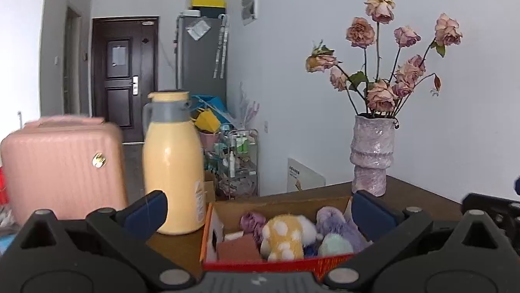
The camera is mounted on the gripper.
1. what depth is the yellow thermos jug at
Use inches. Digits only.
22.9
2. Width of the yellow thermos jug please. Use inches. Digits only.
5.5
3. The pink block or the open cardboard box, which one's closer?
pink block
